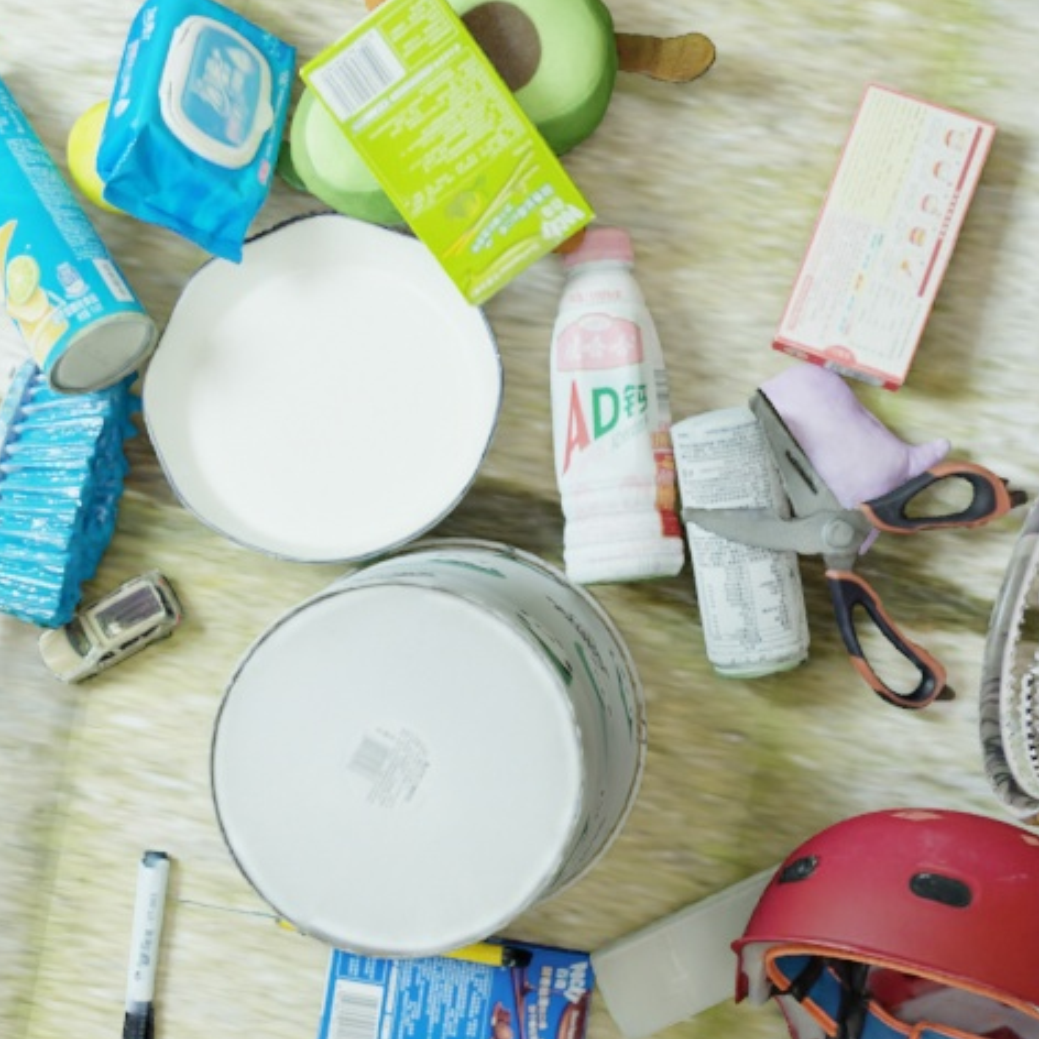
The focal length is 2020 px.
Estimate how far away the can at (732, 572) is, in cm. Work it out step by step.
Opposite edges: (717, 409), (765, 676)
Actual size across the view ≈ 15.2 cm
Apparent size = √((765 − 717)² + (676 − 409)²) = 271 px
Distance from the camera = focal length × actual size / apparent size = 2020 × 15.2 / 271 = 113.3 cm
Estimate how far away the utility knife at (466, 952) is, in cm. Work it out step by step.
Opposite edges: (177, 907), (516, 954)
Actual size across the view ≈ 19.9 cm
Apparent size = √((516 − 177)² + (954 − 907)²) = 342 px
Distance from the camera = focal length × actual size / apparent size = 2020 × 19.9 / 342 = 117.5 cm
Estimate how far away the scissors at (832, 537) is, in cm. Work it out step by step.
Opposite edges: (682, 517), (949, 684)
Actual size across the view ≈ 17.4 cm
Apparent size = √((949 − 682)² + (684 − 517)²) = 315 px
Distance from the camera = focal length × actual size / apparent size = 2020 × 17.4 / 315 = 111.6 cm
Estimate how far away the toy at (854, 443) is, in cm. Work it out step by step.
Opposite edges: (797, 361), (882, 496)
Actual size across the view ≈ 9.0 cm
Apparent size = √((882 − 797)² + (496 − 361)²) = 160 px
Distance from the camera = focal length × actual size / apparent size = 2020 × 9.0 / 160 = 113.6 cm
